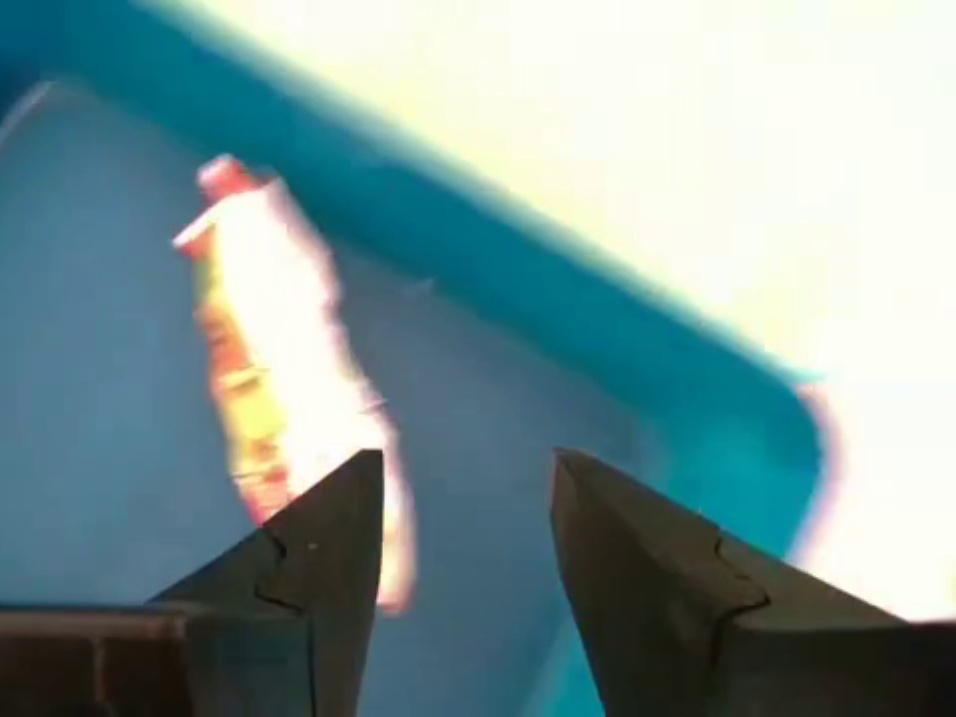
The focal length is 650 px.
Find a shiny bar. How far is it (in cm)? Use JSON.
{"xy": [275, 349], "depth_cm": 17.6}
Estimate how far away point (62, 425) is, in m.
0.194
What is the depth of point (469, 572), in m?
0.204
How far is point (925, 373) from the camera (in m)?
0.235
